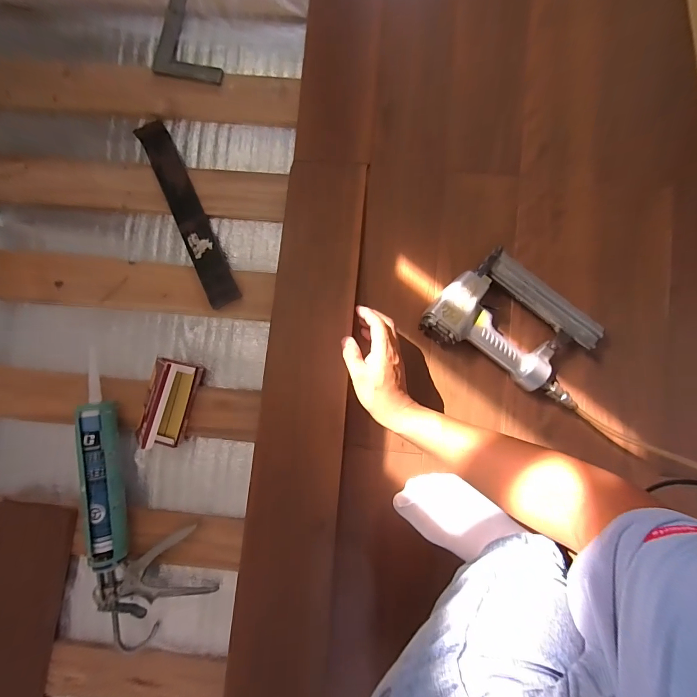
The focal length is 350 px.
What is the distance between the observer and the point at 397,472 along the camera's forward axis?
1.749 ft

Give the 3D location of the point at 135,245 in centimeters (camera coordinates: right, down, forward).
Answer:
(-35.9, -17.4, 58.8)

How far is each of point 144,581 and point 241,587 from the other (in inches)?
7.79

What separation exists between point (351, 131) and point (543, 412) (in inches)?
20.97

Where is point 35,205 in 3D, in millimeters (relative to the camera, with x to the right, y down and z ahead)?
(-528, -241, 587)

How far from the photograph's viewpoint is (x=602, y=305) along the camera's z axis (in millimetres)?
548

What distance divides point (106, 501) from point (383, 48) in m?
0.830

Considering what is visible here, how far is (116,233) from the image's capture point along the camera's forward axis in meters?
0.586

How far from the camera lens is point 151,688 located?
55.0 centimetres

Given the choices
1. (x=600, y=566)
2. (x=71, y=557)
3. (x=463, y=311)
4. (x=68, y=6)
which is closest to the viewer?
(x=600, y=566)

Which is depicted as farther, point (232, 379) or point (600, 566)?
point (232, 379)

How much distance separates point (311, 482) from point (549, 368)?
14.89 inches

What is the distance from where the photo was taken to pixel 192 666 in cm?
56.8

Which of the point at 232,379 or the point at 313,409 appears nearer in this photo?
the point at 313,409

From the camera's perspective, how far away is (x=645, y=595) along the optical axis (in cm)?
19.3

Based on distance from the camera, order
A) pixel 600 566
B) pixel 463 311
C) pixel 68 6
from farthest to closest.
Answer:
pixel 68 6 > pixel 463 311 > pixel 600 566

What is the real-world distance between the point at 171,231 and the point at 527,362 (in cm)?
59.8

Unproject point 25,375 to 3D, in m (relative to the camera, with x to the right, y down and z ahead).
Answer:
(-0.517, 0.044, 0.557)

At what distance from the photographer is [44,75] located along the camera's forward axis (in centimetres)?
60.0

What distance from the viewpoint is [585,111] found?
0.569 meters

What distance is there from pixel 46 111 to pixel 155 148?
219mm

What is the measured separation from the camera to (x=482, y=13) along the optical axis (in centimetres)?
57.1

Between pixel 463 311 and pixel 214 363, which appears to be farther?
pixel 214 363
